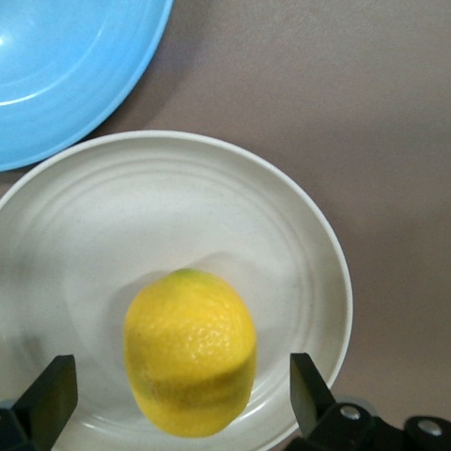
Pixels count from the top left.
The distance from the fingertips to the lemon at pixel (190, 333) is 0.5 inches.
